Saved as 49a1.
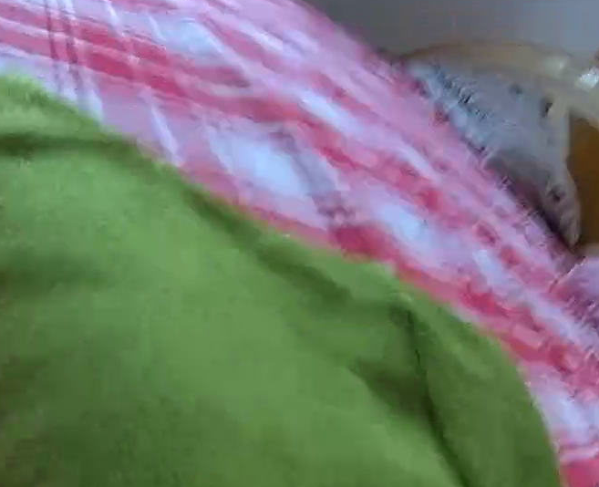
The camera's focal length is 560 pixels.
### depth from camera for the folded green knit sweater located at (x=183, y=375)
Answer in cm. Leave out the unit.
10.2

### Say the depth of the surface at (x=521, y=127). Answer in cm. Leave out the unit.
140.1

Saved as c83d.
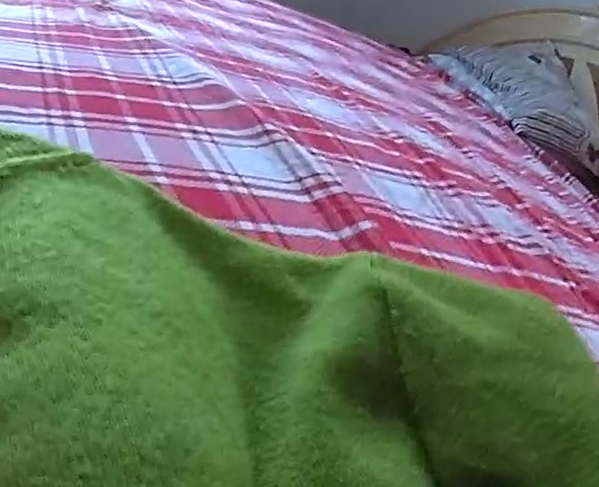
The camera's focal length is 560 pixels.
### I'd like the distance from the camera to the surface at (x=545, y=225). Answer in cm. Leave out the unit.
67.4

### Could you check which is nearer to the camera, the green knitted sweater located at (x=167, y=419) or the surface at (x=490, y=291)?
green knitted sweater located at (x=167, y=419)

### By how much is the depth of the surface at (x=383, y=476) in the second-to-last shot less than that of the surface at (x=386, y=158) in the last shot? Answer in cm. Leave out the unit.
39.4

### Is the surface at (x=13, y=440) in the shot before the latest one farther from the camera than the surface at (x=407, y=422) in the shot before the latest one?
Nope.

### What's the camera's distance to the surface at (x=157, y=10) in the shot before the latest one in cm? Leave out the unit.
45.8

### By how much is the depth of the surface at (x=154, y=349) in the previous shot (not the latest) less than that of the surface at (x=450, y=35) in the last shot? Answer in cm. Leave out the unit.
182.5

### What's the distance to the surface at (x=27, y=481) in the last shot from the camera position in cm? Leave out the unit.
7.3

